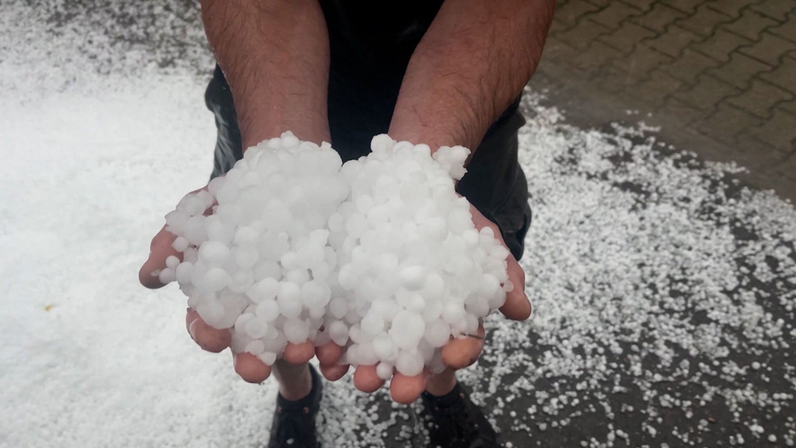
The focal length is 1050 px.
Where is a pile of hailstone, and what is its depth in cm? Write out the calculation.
Pixel: (338, 252)
Edges: (176, 240), (505, 266)
Apparent span = √((505 - 176)² + (266 - 240)²) = 330 px
Real span ≈ 26.1 cm
Distance = focal length · real span / apparent span = 1050 · 26.1 / 330 = 83.0 cm
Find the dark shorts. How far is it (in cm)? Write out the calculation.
Pixel: (477, 186)
Edges: (205, 100), (527, 186)
Apparent span = √((527 - 205)² + (186 - 100)²) = 333 px
Real span ≈ 33.5 cm
Distance = focal length · real span / apparent span = 1050 · 33.5 / 333 = 105.6 cm
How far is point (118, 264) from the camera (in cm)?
142.2
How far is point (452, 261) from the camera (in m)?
0.821
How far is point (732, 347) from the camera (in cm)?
133.1
